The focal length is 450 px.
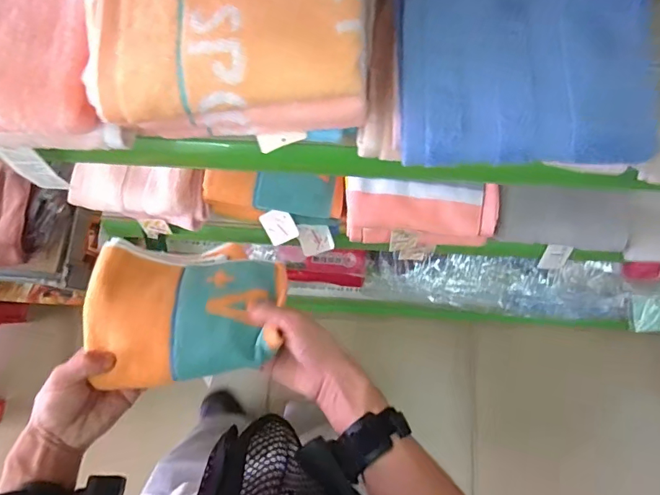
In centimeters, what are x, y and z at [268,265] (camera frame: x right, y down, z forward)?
(-7.5, 2.1, 54.3)

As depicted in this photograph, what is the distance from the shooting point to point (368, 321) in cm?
143.2

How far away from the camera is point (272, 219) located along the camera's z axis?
25.96 inches

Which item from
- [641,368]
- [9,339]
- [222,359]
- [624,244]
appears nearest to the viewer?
[222,359]

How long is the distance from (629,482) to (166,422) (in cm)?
153.8

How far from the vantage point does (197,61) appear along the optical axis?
0.950 feet

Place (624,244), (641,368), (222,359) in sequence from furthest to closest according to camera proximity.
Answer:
1. (641,368)
2. (624,244)
3. (222,359)

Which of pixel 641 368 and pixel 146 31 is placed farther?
pixel 641 368

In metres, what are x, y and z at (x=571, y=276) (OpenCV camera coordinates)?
(0.474, 0.056, 0.879)

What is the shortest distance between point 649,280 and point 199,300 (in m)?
0.86

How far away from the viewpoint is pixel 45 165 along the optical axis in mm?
401

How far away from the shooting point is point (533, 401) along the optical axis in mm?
2022

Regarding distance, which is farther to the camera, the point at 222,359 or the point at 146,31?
the point at 222,359

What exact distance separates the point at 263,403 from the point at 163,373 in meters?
0.93

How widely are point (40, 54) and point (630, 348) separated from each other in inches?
70.95

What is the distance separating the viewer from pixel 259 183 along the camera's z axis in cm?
61.9

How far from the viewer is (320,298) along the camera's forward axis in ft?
3.40

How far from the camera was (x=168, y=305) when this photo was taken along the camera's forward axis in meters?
0.46

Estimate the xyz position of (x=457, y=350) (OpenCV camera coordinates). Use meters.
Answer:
(0.378, 0.303, 1.337)

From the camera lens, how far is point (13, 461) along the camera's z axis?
0.42 m

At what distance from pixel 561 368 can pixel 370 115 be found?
1.89 meters

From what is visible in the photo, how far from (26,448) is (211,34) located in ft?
1.33

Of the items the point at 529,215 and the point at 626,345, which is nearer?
the point at 529,215
